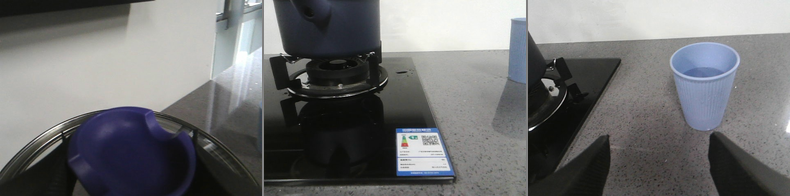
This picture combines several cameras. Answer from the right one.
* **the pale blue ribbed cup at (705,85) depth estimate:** 22.1 centimetres
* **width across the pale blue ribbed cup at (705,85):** 7.3 centimetres
